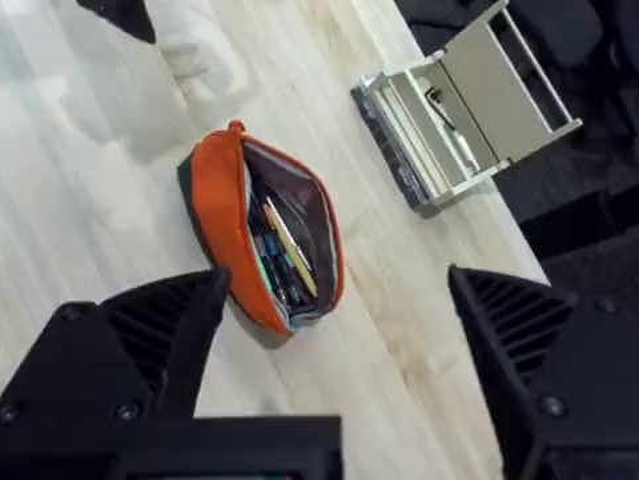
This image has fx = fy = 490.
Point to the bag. (265, 247)
